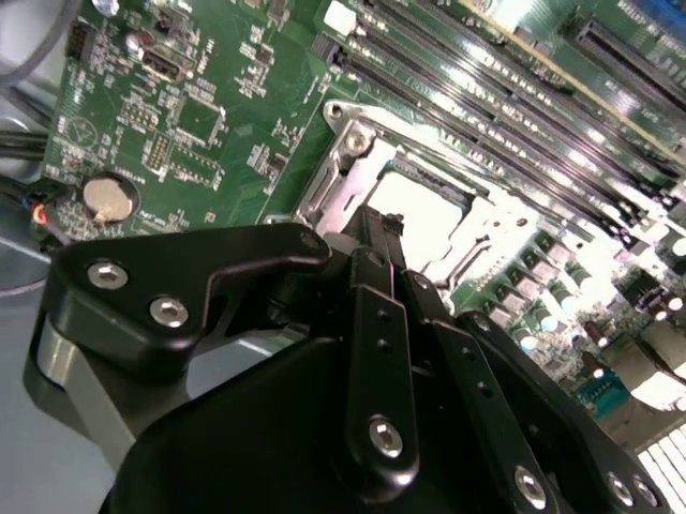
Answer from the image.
Taking depth into account, what's the distance between the spot at (127, 393) and the spot at (317, 64)?
1: 2.7 inches
2: 5.1 inches
3: 1.5 inches
Answer: 2
Taking depth into account, what's the distance between the spot at (677, 263) and the spot at (286, 359)?
1: 1.7 inches
2: 8.0 inches
3: 3.7 inches
Answer: 2
Taking depth into account, what's the distance between the spot at (670, 406) and the spot at (94, 163)?
1: 11.2 inches
2: 20.0 inches
Answer: 1
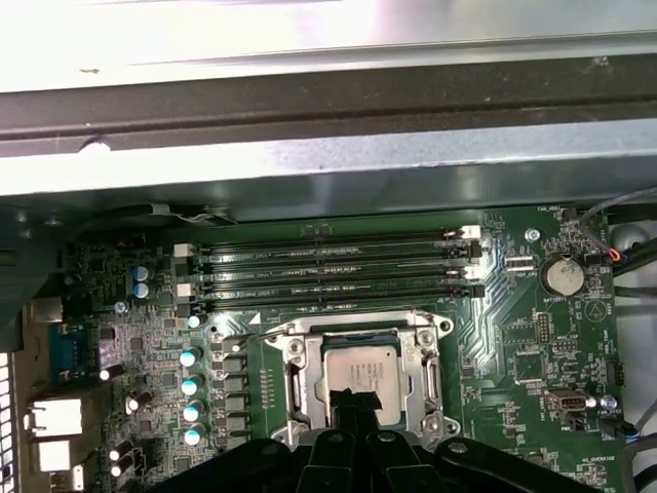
Taking depth into account, what's the distance between the spot at (89, 116) and the spot at (286, 46)?
1: 18.4 inches
2: 8.0 inches
3: 12.1 inches
4: 27.9 inches
Answer: 2
Taking depth into account, what's the distance between the spot at (554, 88) and the spot at (530, 419)?
1: 8.0 inches
2: 4.6 inches
Answer: 1
Taking depth into account, what's the distance between the spot at (175, 347) and the spot at (70, 476)?
1: 1.9 inches
2: 8.2 inches
3: 3.1 inches
4: 5.1 inches
Answer: 3
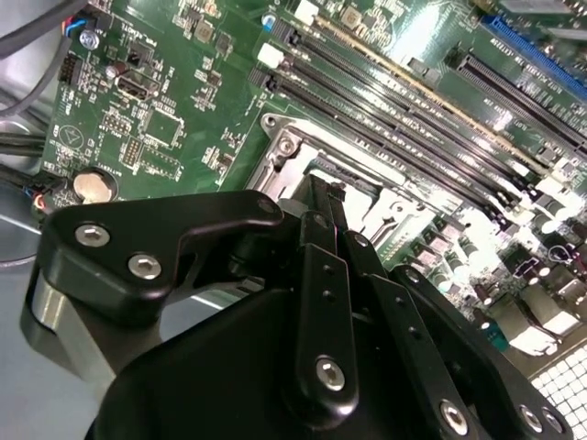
Taking depth into account, what's the distance between the spot at (418, 280) and the spot at (19, 240)?
1: 8.1 inches
2: 3.7 inches
Answer: 1
Taking depth into account, what's the distance between the spot at (16, 56) and the spot at (342, 21)?
1: 6.3 inches
2: 12.1 inches
Answer: 1
Taking depth into account, what's the distance between the spot at (476, 336) and the spot at (139, 136)?
1: 3.6 inches
2: 6.7 inches
Answer: 2
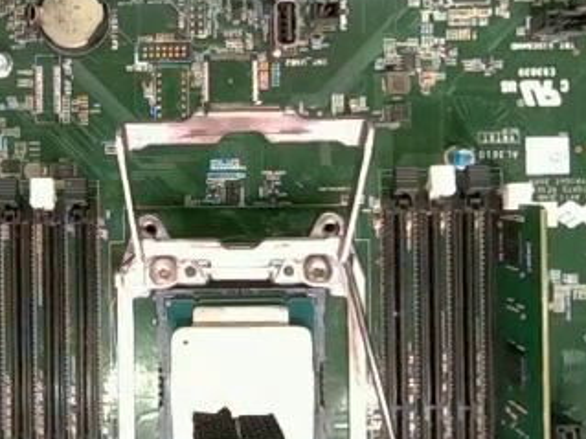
Taking depth into account, what's the distance between the spot at (293, 291) and the spot at (252, 168)?
1: 1.5 inches
2: 2.4 inches
Answer: 1
Taking depth into account, what's the distance between the spot at (219, 206) and the spot at (408, 230)?
1: 4.4 inches
2: 2.3 inches
3: 0.6 inches
4: 1.2 inches
Answer: 2
Taking depth into account, what's the distance between the spot at (199, 35) and the spot at (21, 2)?
1: 2.3 inches
2: 1.1 inches
Answer: 1
